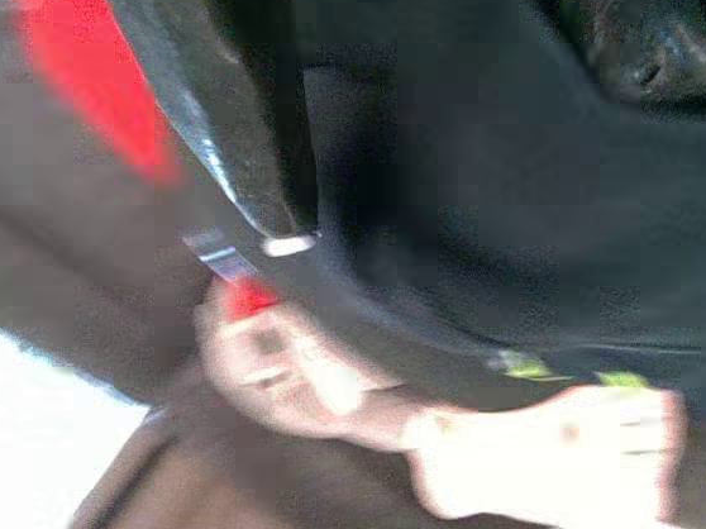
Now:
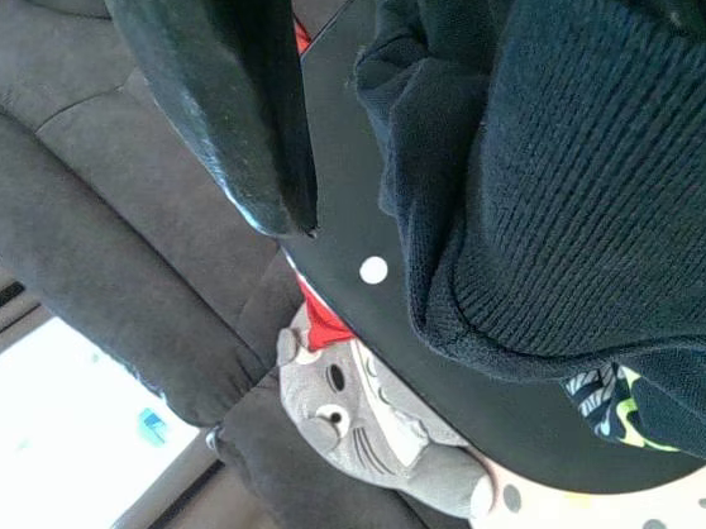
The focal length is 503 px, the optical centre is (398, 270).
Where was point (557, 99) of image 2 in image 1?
moved
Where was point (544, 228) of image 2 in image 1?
moved
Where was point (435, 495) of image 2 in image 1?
[378, 436]
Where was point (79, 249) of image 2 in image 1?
out of view
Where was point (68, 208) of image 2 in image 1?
out of view
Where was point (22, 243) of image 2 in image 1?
out of view
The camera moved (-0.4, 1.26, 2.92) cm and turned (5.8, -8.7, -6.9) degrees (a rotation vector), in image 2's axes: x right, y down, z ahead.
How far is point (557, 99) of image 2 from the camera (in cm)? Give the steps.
In image 1: it moved, so can't triangulate
Estimated depth ≈ 5.9 cm
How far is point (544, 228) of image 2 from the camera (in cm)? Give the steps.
In image 1: it moved, so can't triangulate
Estimated depth ≈ 6.3 cm
